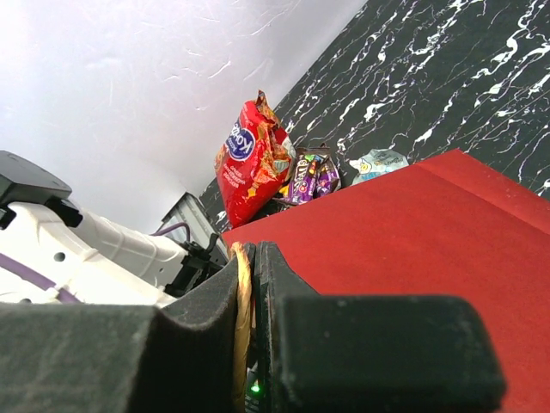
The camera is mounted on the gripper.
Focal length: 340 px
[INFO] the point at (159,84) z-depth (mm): 679
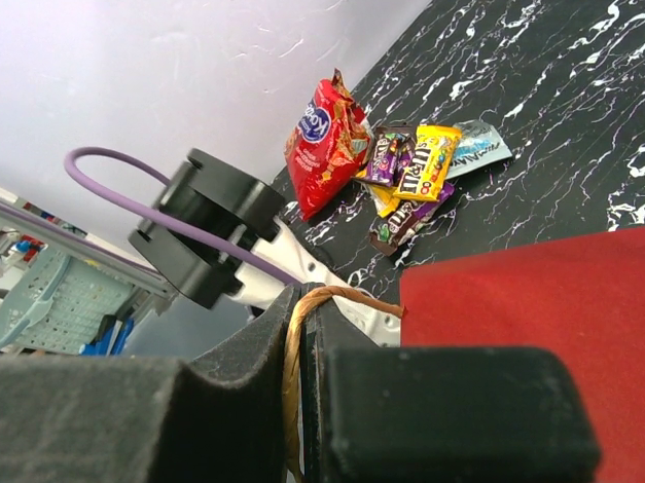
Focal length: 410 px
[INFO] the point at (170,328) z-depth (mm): 841
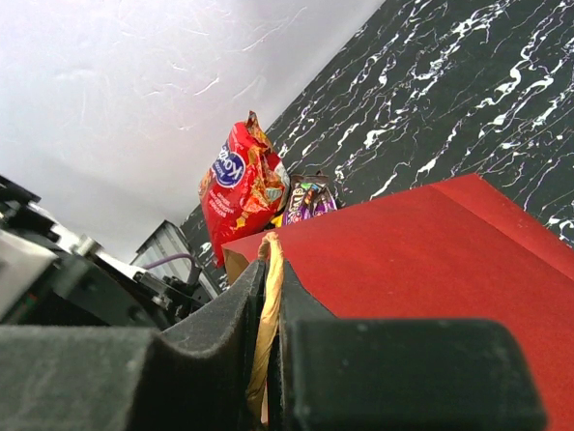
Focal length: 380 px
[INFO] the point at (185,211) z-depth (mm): 836
